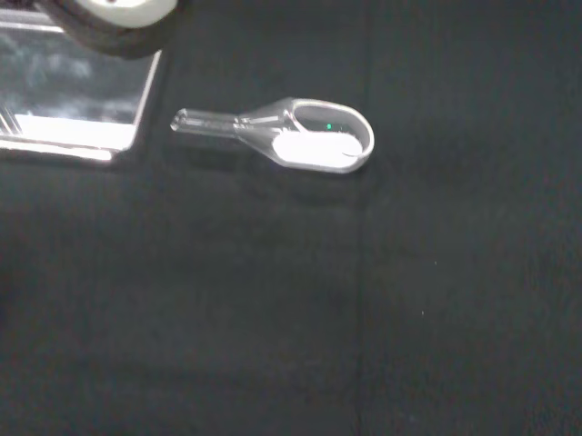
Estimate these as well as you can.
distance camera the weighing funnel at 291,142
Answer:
roughly 29.6 centimetres
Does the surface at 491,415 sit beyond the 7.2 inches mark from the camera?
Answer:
yes
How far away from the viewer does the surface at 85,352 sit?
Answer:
roughly 24.4 centimetres
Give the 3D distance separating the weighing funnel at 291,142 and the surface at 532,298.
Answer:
roughly 14.2 centimetres
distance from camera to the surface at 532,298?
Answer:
roughly 26.7 centimetres
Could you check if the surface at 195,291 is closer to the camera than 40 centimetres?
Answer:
yes
